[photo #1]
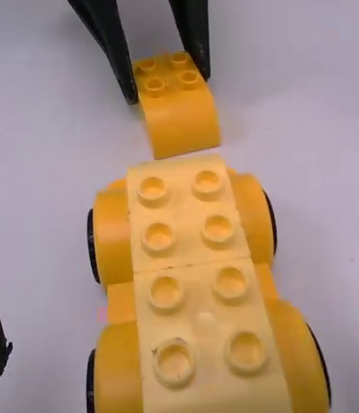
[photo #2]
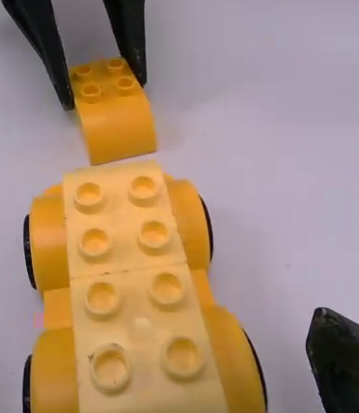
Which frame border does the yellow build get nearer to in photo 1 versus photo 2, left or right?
right
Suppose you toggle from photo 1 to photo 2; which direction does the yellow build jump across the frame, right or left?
left
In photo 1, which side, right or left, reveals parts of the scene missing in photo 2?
left
